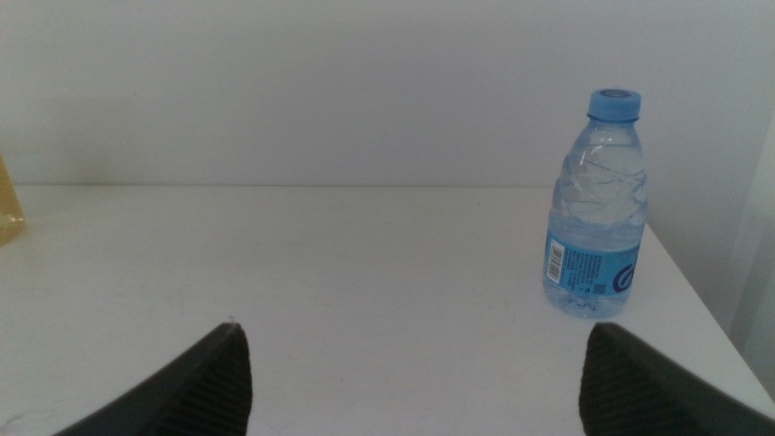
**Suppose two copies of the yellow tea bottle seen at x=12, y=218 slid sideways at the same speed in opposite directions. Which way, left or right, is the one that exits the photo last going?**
Right

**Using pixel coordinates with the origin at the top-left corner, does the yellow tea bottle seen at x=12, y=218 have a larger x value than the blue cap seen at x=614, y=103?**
No

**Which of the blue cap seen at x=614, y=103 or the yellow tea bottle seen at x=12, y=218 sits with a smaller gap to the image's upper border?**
The blue cap

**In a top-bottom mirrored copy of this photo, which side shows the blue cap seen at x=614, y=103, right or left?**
Right

